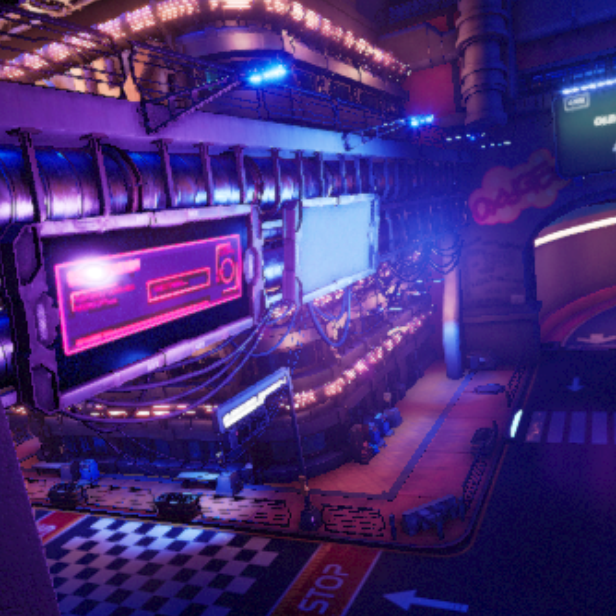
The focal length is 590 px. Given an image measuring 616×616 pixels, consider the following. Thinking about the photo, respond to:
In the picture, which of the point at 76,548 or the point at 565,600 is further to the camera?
the point at 76,548

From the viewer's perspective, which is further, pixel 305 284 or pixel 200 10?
pixel 200 10

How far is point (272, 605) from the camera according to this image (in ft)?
67.1

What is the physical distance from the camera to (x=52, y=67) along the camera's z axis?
100ft

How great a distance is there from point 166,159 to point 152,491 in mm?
23431

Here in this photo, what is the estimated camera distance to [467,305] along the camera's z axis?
45744mm

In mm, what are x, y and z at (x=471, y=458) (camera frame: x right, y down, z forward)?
(8315, 7738, 29547)

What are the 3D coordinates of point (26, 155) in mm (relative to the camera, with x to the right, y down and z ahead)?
(-4599, -2448, 9860)

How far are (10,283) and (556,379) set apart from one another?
3844cm

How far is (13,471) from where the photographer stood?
7.65 metres

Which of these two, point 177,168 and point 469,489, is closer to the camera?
point 177,168

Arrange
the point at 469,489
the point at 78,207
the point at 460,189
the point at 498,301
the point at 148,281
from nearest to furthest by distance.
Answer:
1. the point at 78,207
2. the point at 148,281
3. the point at 469,489
4. the point at 460,189
5. the point at 498,301

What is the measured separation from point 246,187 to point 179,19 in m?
15.1

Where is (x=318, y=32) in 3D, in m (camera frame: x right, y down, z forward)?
(0.54, -14.19, 31.81)

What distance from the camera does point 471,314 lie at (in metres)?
45.3

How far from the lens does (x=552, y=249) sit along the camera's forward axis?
5592 cm

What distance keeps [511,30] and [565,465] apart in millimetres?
29558

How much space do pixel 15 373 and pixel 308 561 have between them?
55.8 ft

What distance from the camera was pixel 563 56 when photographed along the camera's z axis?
4177cm

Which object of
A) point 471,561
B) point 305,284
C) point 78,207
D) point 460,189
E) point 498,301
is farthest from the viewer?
point 498,301

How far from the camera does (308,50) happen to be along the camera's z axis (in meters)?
31.3

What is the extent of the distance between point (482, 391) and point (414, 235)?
13032 mm

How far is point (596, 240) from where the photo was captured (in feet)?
204
